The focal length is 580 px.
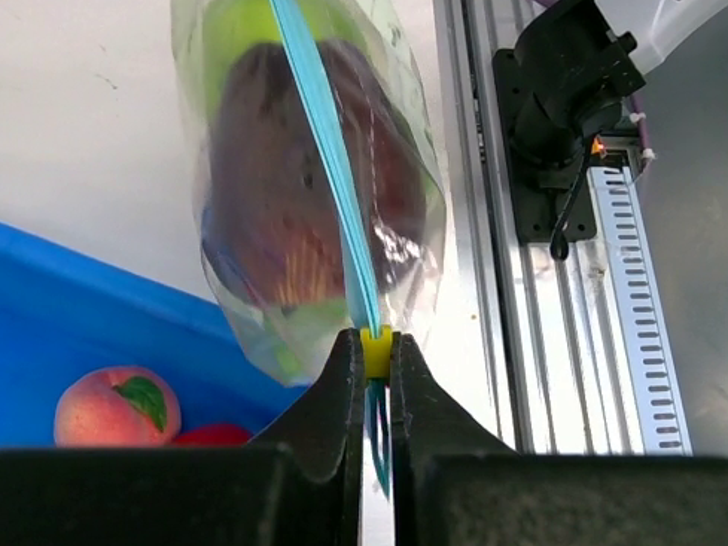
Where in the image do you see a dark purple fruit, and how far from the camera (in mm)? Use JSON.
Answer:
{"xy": [279, 197], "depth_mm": 168}

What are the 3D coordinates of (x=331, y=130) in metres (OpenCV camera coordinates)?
(-0.008, -0.034, 0.139)

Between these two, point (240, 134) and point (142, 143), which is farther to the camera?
point (142, 143)

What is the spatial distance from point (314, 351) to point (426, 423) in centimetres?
8.4

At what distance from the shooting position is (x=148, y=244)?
0.47 meters

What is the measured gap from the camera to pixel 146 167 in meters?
0.49

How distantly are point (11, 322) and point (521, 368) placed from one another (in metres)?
0.39

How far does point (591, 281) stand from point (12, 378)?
1.492 feet

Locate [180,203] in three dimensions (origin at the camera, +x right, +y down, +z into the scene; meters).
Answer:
(-0.151, -0.058, 0.486)

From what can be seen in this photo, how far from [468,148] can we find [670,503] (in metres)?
0.52

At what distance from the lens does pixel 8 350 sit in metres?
0.43

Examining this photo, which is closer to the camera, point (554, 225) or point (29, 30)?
point (554, 225)

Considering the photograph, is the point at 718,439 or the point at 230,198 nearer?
the point at 230,198

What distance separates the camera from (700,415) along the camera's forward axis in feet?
1.49

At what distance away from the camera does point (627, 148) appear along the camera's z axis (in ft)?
1.75

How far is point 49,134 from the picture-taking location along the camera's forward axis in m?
0.50

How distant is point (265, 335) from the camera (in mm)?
177

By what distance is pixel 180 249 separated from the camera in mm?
472
